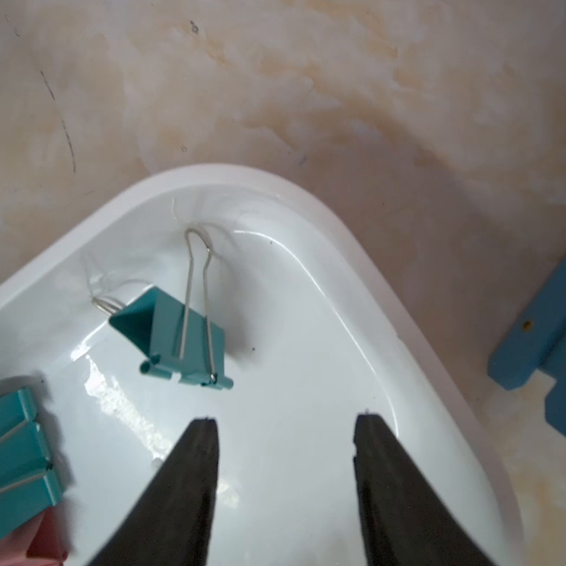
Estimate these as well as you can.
Seen from my wrist camera, is the teal binder clip near (x=171, y=332) above or below my line, and how far (inches)? Reply in plain English.
Moving 0.2 inches up aligns it.
left shift needed to align gripper with the teal binder clip near (x=171, y=332)?
Yes
If we only count the gripper's forward direction, how far is the teal binder clip near (x=171, y=332) from the fingertips (inches)? Reply in plain English.
1.4 inches forward.
